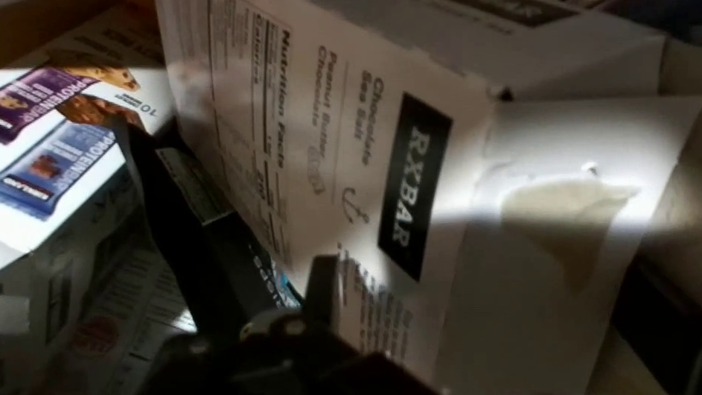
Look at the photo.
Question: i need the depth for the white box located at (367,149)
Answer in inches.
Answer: 5.5 in from the camera.

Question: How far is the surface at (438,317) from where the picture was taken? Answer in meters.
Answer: Somewhere near 0.131 m.

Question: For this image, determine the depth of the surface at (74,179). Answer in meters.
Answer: It's roughly 0.261 m from the lens.

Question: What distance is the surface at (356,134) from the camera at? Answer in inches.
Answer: Its depth is about 5.6 in.

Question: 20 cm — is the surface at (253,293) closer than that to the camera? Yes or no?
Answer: No

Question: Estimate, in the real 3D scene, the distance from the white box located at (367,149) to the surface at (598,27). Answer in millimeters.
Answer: Straight line: 61 mm.

